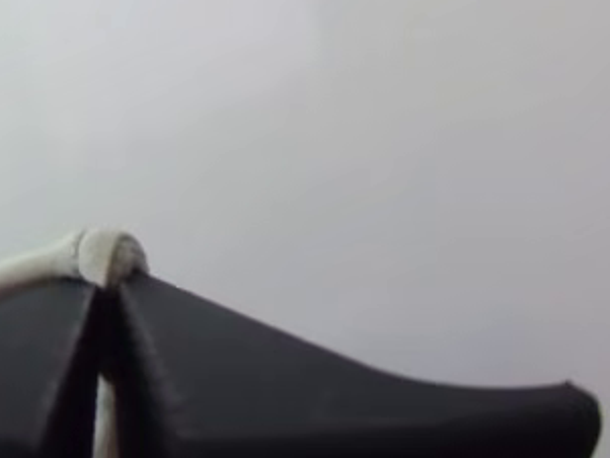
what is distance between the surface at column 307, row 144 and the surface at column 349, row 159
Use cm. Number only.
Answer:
3.4
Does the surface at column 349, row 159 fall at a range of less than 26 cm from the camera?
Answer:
Nope
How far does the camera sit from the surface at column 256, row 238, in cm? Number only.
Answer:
53.9
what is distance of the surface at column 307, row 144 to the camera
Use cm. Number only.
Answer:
52.2
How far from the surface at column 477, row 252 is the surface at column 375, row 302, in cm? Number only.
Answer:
8.7
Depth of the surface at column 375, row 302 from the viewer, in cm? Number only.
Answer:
54.2
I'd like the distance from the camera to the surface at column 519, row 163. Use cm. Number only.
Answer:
51.2
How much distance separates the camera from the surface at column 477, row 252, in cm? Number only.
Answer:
52.8
